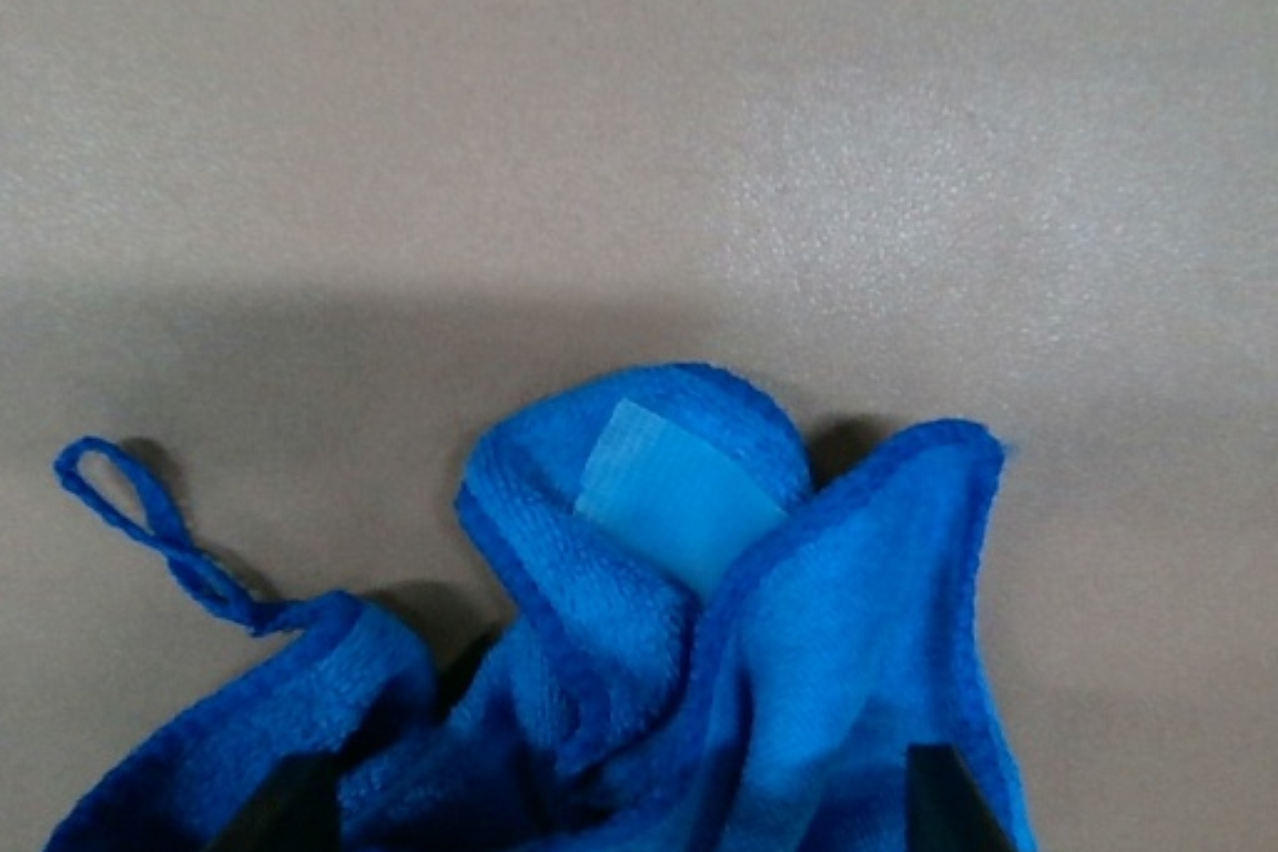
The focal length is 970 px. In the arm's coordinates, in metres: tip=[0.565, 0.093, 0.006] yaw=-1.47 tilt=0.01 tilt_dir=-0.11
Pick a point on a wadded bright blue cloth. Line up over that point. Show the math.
Wadded bright blue cloth: pixel (648, 810)
Where the gripper would land: (622, 765)
Offset right in the picture ~ 0.005 m
Offset up in the picture ~ 0.003 m
Picture right, in the arm's axes = (cos(yaw), sin(yaw)) = (cos(-1.47), sin(-1.47)) = (0.101, -0.995)
Picture up, in the arm's axes = (-sin(yaw), cos(yaw)) = (0.995, 0.101)
Move = offset right * picture right + offset up * picture up = 0.005 * (0.101, -0.995) + 0.003 * (0.995, 0.101) = (0.003, -0.005) m
Goal = tip + move = (0.565, 0.093) + (0.003, -0.005) = (0.568, 0.088) m
Length of the move = sqrt(0.003**2 + (-0.005)**2) = 0.006 m
Lined up before the move (within 0.02 m)? 0.006 < 0.02, so yes
